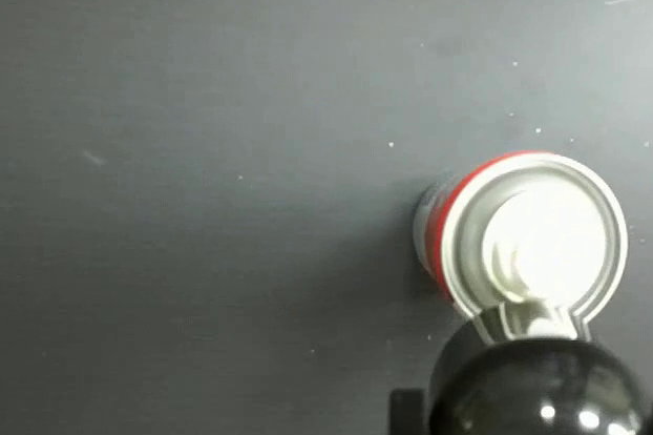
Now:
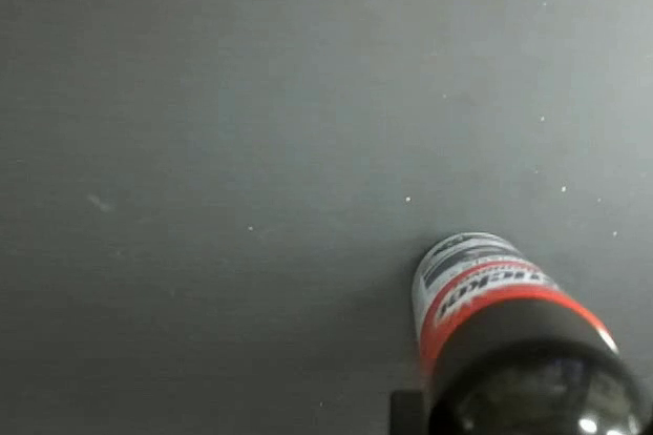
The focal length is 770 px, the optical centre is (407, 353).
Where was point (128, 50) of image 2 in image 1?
[121, 9]
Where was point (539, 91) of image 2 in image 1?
[511, 38]
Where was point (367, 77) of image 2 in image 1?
[350, 28]
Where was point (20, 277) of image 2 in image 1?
[15, 234]
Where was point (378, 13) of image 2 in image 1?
out of view
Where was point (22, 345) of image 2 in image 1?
[16, 302]
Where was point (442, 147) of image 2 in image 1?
[422, 94]
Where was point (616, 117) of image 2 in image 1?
[584, 60]
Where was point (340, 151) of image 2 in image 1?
[326, 100]
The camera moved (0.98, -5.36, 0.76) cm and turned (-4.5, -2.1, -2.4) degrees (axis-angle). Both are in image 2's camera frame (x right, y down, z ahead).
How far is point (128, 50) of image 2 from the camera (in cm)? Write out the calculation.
In image 1: (121, 9)
Lens distortion: small
Without the rotation = (121, 9) rotated by (4.5, 2.1, 2.4) degrees = (158, -73)
Disparity in y = -73 − 50 = -123 px
Pixels from centre = -73 − 353 = -426 px
Depth = (focal length × move down − pixels from centre × move ahead) ÷ disparity = (770 × (-5.36) − (-426) × 0.76) ÷ (-123) = (-4127.2 − (-323.76)) ÷ (-123) = -3803.44 ÷ (-123) = 30.9 cm
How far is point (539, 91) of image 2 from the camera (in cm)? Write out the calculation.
In image 1: (511, 38)
Lens distortion: small
Without the rotation = (511, 38) rotated by (4.5, 2.1, 2.4) degrees = (559, -32)
Disparity in y = -32 − 91 = -123 px
Pixels from centre = -32 − 353 = -385 px
Depth = (focal length × move down − pixels from centre × move ahead) ÷ disparity = (770 × (-5.36) − (-385) × 0.76) ÷ (-123) = (-4127.2 − (-292.6)) ÷ (-123) = -3834.6 ÷ (-123) = 31.2 cm
